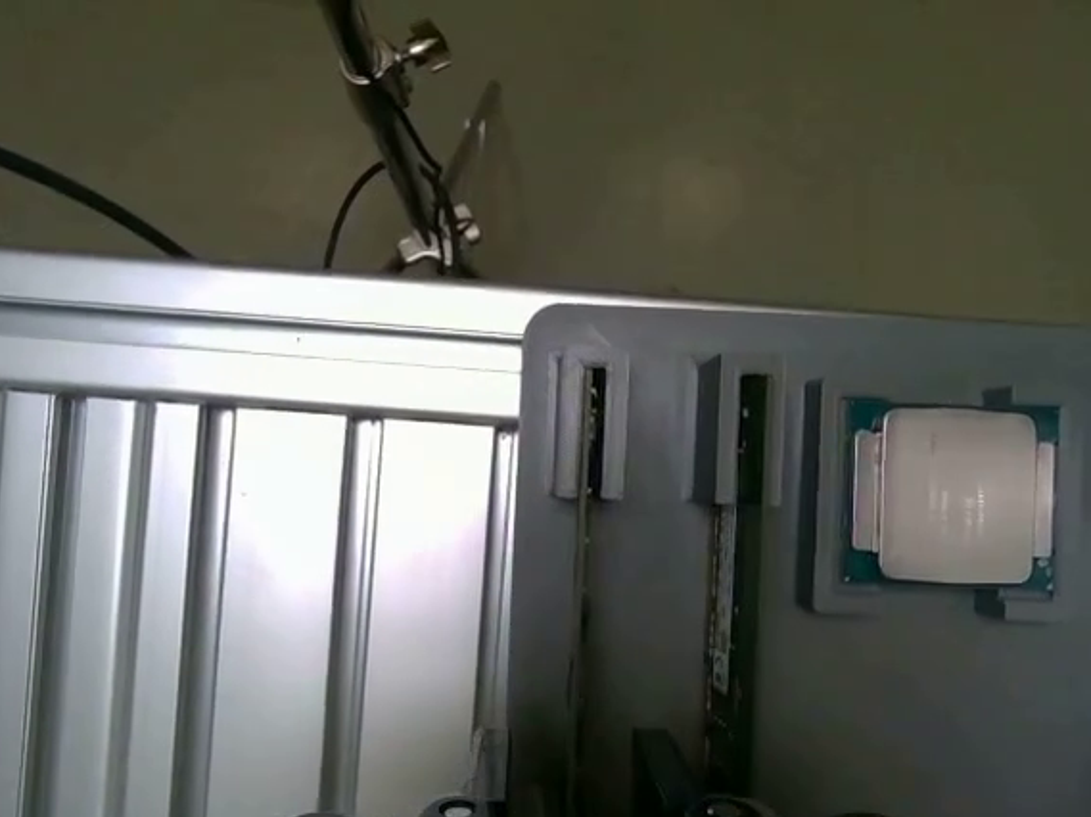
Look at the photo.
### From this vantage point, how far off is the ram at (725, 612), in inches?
About 7.3 inches

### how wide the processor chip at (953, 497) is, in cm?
About 5.1 centimetres

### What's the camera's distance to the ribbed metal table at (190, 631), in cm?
About 20.0 centimetres

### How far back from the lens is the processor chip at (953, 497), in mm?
About 182 millimetres

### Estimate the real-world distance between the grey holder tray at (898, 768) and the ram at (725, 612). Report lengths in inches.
About 2.5 inches

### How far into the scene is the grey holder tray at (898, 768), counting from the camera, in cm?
About 19.3 centimetres

